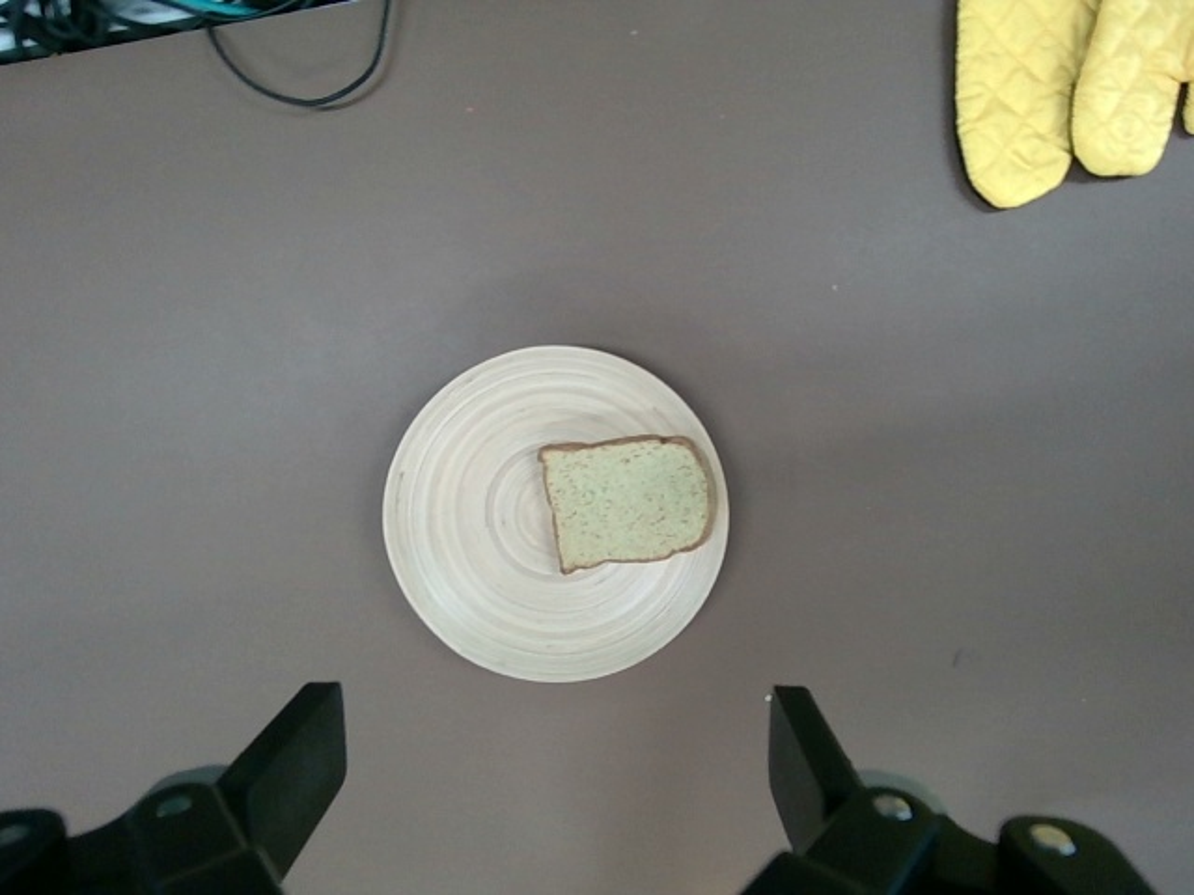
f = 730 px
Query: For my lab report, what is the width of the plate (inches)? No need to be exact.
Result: Roughly 12 inches.
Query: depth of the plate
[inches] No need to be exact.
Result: Roughly 26 inches.
